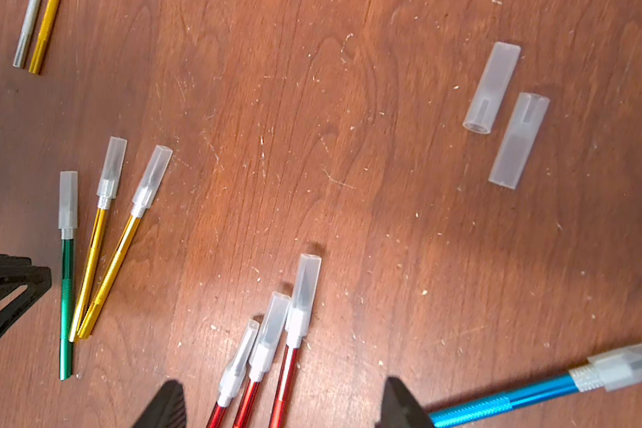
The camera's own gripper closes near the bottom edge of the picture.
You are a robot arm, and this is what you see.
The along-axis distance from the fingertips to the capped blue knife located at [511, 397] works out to 5cm.
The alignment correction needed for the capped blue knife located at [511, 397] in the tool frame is 10cm right and 7cm down.
